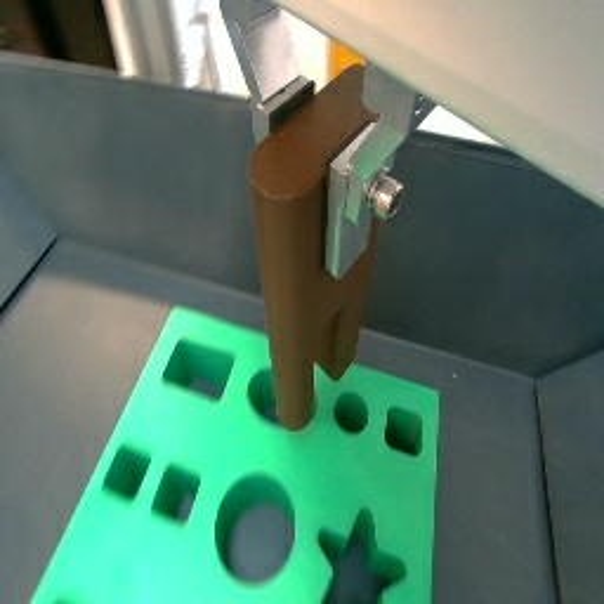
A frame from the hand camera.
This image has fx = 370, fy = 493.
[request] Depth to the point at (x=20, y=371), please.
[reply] The point at (x=20, y=371) sits 13.7 inches from the camera.
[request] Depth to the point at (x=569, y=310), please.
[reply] The point at (x=569, y=310) sits 11.9 inches from the camera.
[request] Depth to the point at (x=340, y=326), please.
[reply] The point at (x=340, y=326) sits 7.6 inches from the camera.
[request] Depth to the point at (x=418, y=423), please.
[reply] The point at (x=418, y=423) sits 10.9 inches from the camera.
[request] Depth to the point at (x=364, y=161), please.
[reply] The point at (x=364, y=161) sits 4.2 inches from the camera.
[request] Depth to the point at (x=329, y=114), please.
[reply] The point at (x=329, y=114) sits 5.1 inches from the camera.
